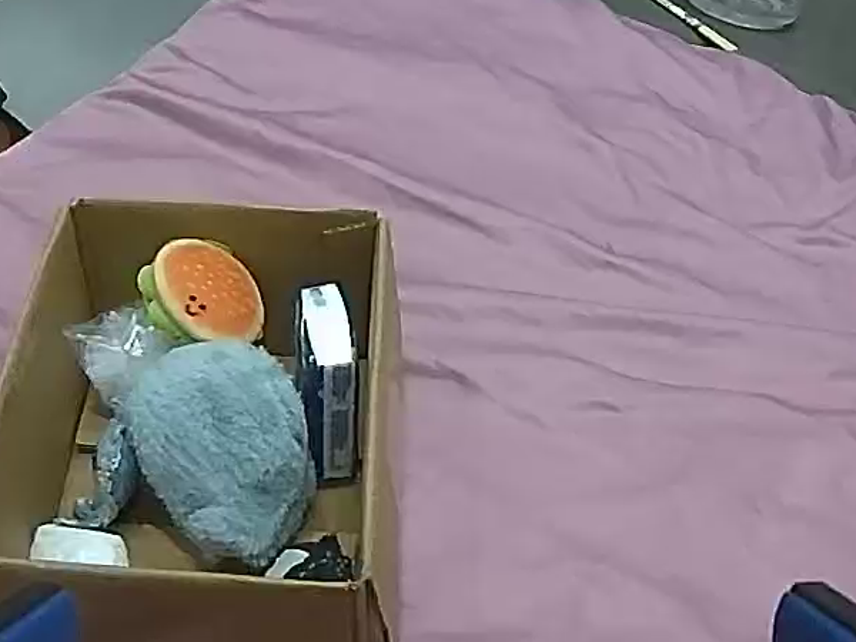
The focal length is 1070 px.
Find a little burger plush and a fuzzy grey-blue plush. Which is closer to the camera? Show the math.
Little burger plush: pixel (207, 290), depth ≈ 48.1 cm
Fuzzy grey-blue plush: pixel (221, 450), depth ≈ 42.8 cm
Depths: 42.8 < 48.1
Answer: fuzzy grey-blue plush
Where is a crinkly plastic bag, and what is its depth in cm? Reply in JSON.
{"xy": [114, 347], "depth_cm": 48.3}
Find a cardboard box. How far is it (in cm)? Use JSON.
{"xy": [171, 622], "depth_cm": 36.7}
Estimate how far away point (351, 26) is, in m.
0.780
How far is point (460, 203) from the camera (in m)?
0.649
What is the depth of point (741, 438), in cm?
53.3
